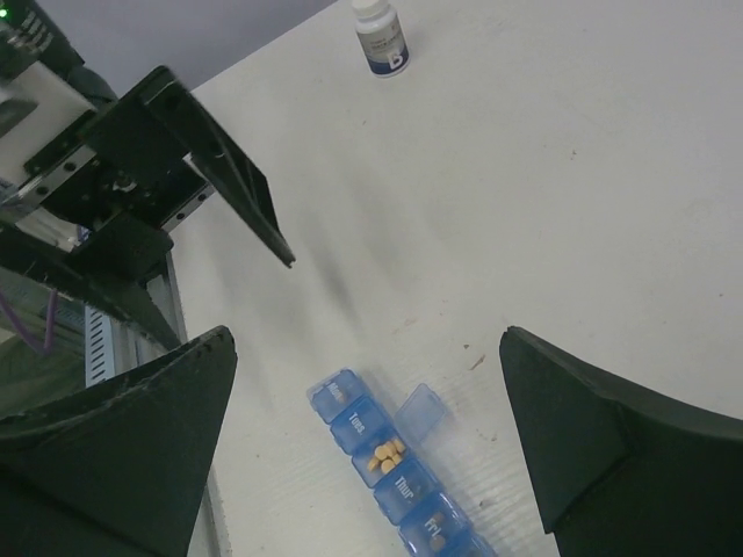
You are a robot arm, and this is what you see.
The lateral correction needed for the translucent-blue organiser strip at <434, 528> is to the right.
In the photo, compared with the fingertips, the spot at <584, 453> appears lower.
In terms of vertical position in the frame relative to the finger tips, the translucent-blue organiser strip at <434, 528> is further down.
